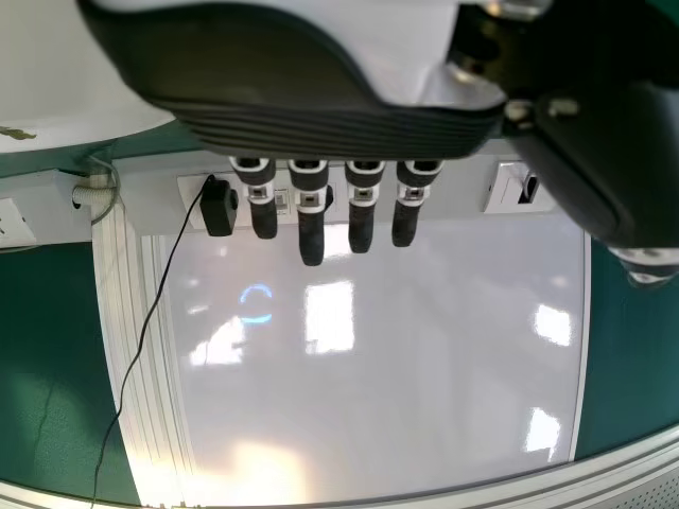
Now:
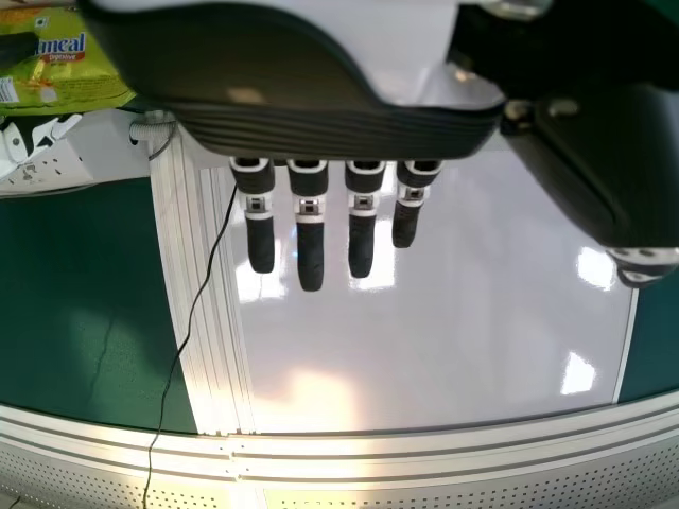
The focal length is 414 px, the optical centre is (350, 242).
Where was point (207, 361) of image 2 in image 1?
[147, 429]
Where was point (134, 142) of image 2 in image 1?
[76, 206]
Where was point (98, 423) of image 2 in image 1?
[38, 490]
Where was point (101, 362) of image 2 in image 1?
[41, 428]
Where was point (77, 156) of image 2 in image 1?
[21, 216]
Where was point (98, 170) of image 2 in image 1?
[41, 231]
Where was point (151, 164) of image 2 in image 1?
[93, 229]
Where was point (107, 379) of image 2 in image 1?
[48, 446]
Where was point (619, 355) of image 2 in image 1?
[572, 413]
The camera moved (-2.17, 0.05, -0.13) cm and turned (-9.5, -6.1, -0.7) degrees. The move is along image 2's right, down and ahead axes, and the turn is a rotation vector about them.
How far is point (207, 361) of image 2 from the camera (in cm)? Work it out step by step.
Same point in image 1: (147, 429)
Lens distortion: too large to triangulate
Estimated depth ≈ 58.3 cm
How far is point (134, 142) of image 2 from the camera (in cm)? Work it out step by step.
Same point in image 1: (76, 206)
Lens distortion: too large to triangulate
Estimated depth ≈ 47.7 cm
